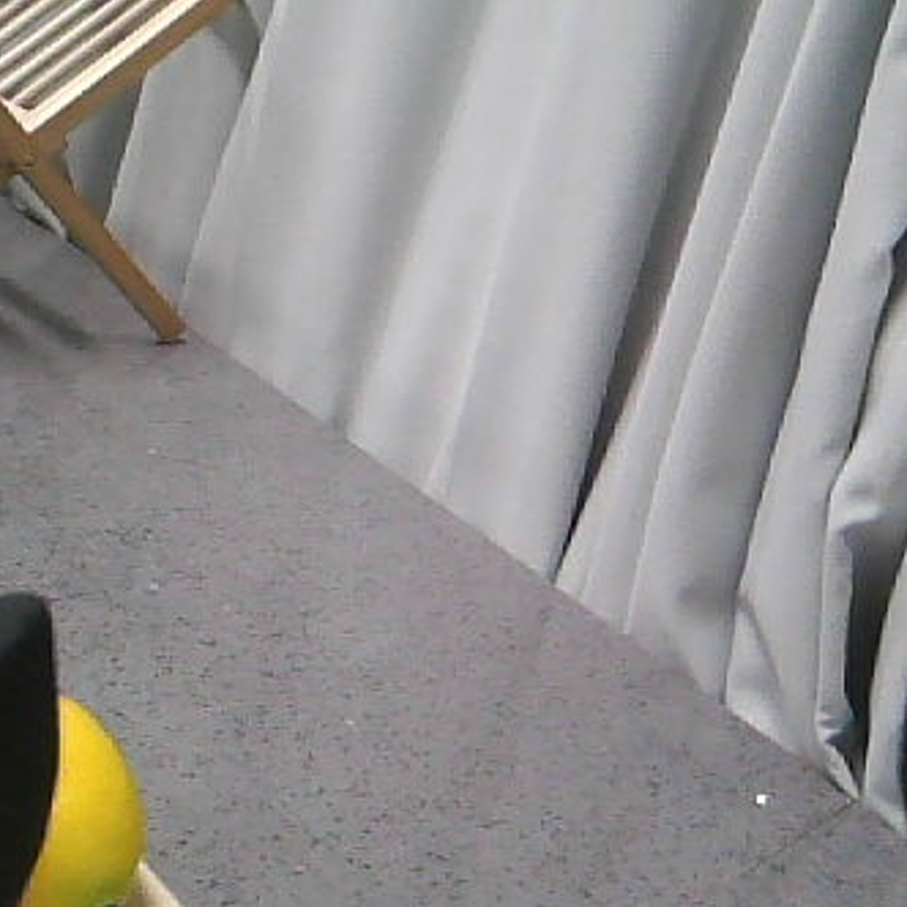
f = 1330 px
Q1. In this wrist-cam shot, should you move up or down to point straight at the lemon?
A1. down

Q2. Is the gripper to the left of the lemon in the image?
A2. no

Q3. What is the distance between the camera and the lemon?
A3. 15 in

